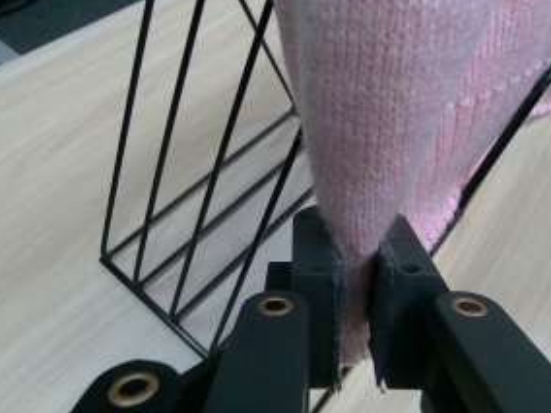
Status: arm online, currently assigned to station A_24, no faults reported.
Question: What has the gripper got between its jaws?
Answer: Pink knitted fabric

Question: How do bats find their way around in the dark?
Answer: Many bats use echolocation, making calls and listening for the echoes.

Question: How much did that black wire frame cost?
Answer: I can't tell the price of the wire frame from a photo.

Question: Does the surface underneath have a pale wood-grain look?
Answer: Yes, the surface is pale with a wood-like grain.

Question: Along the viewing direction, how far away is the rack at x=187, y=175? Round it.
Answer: 0.32 meters

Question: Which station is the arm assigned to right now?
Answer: Station A_24

